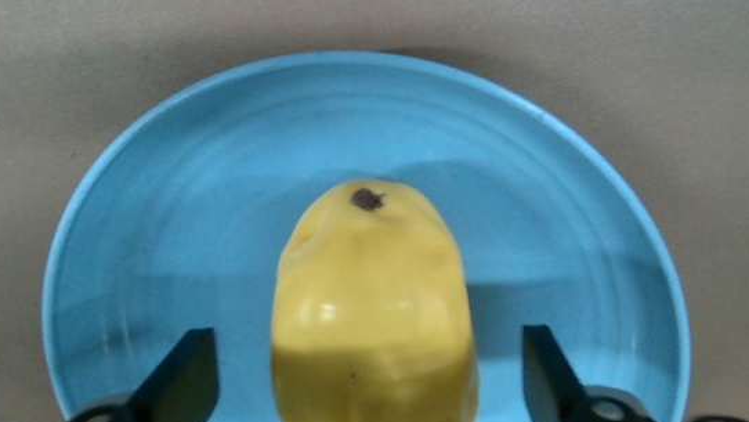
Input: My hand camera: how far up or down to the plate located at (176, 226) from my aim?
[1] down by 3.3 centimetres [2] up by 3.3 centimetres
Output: [2]
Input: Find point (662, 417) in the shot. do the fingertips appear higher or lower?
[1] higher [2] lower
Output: [1]
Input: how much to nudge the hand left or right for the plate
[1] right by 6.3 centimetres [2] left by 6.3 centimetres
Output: [2]
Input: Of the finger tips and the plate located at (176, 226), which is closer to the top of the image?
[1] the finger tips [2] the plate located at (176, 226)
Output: [2]
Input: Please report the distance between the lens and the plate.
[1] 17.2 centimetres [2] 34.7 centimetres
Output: [1]
